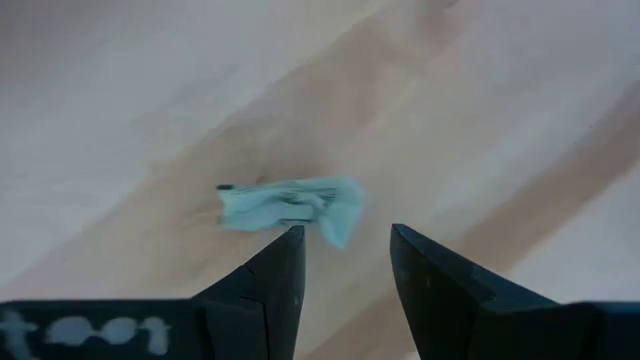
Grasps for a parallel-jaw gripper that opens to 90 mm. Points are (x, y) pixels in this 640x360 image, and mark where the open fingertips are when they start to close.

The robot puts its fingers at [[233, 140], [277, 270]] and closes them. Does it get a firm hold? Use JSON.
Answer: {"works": true}

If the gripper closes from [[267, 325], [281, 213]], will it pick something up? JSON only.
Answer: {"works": false, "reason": "finger_hits_object"}

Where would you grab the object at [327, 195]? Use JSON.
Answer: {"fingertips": [[199, 198], [378, 223]]}

